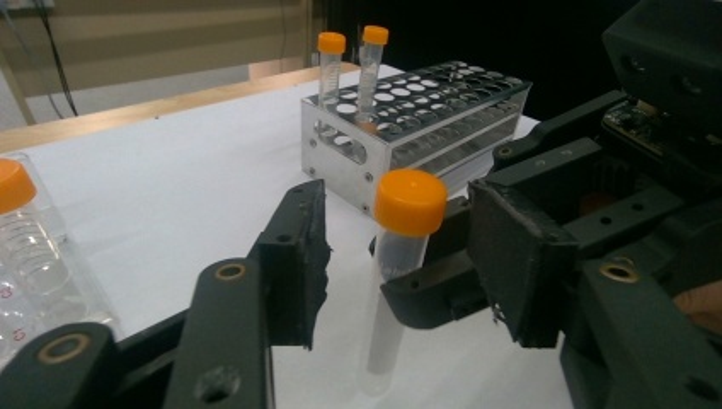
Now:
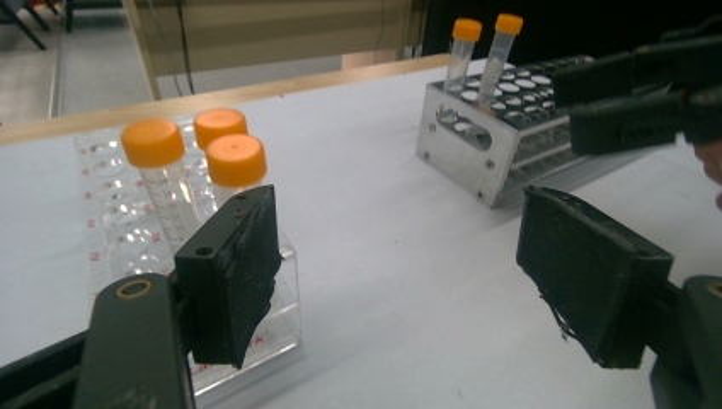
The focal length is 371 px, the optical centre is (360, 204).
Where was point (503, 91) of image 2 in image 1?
[378, 101]
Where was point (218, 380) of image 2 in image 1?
out of view
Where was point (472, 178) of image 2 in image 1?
[356, 191]
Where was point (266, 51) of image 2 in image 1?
[160, 64]
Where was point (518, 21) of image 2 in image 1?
[384, 32]
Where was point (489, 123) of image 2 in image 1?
[363, 136]
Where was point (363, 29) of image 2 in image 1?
[265, 38]
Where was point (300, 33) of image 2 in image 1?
[196, 43]
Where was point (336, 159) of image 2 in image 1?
[215, 184]
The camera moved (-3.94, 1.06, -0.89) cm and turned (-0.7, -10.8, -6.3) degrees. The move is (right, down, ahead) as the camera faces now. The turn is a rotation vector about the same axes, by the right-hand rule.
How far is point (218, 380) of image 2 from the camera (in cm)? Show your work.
Same point in image 1: out of view, so can't triangulate
Estimated depth ≈ 18.5 cm
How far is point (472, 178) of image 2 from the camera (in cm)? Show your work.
Same point in image 1: (356, 191)
Lens distortion: small
With the camera's turn undone = (356, 191) rotated by (0.7, 10.8, 6.3) degrees = (428, 190)
Shift in x = 428 - 472 = -44 px
Pixels from centre = 428 - 360 = 68 px
Depth = (focal length * move right - pixels from centre * move ahead) / shift = (371 * (-3.94) - 68 * (-0.89)) / (-44) = (-1461.74 - (-60.52)) / (-44) = -1401.22 / (-44) = 31.8 cm
